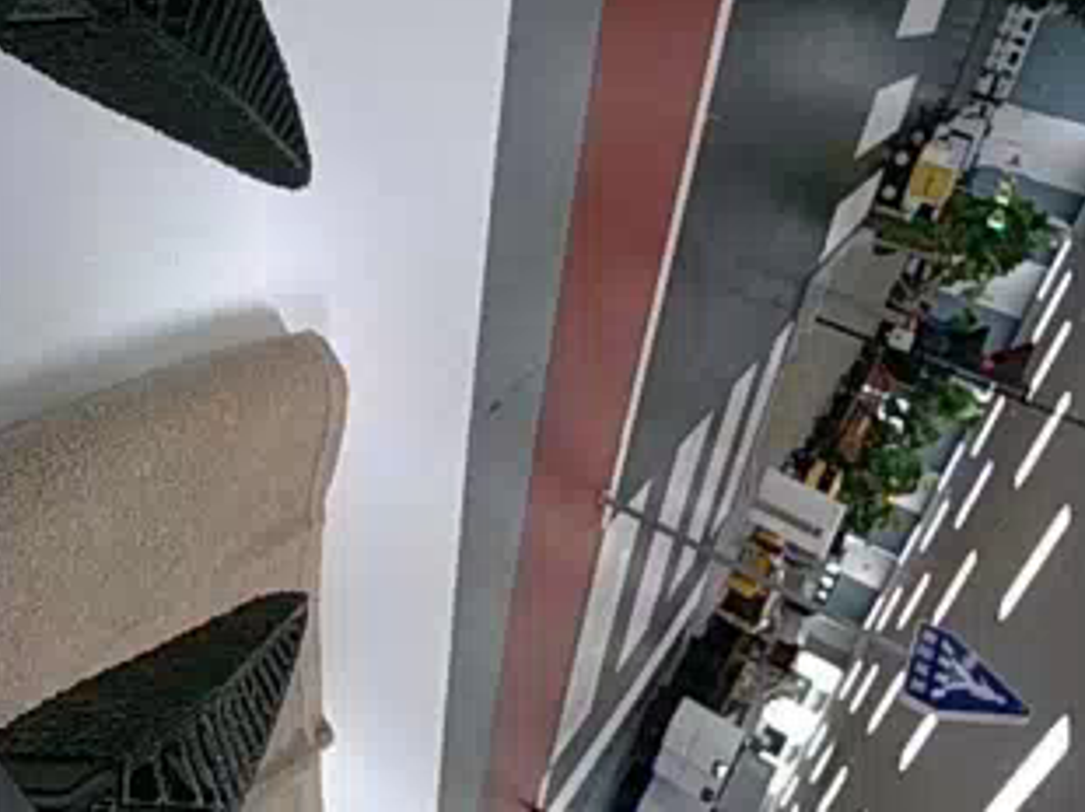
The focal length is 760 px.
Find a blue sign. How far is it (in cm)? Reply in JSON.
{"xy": [957, 691], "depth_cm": 303.5}
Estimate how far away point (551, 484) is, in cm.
306.7
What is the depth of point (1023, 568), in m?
6.840
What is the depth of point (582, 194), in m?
2.331
